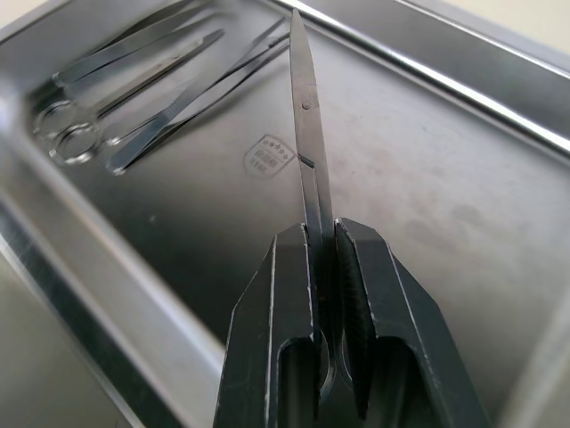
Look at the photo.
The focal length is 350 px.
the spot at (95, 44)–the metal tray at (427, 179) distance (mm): 181
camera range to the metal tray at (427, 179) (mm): 146
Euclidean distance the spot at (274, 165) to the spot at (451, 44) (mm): 108
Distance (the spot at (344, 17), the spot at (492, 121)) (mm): 94
